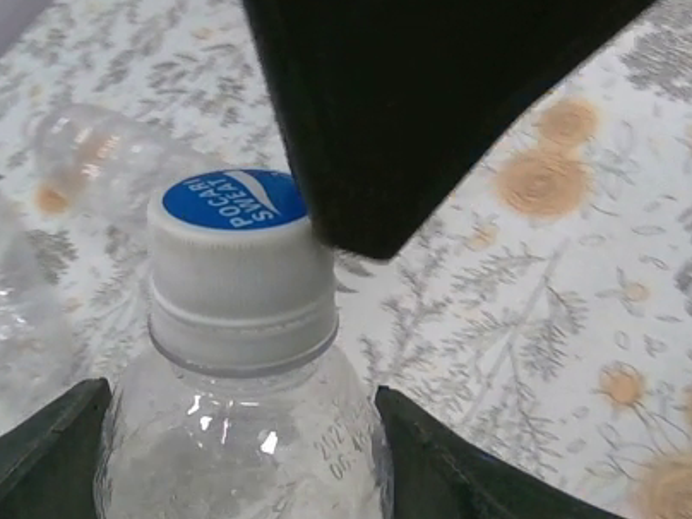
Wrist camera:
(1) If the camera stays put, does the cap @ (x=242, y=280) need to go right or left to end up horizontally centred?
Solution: right
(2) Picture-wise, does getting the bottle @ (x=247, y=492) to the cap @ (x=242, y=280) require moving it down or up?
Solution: up
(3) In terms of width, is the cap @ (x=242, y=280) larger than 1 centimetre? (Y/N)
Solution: Y
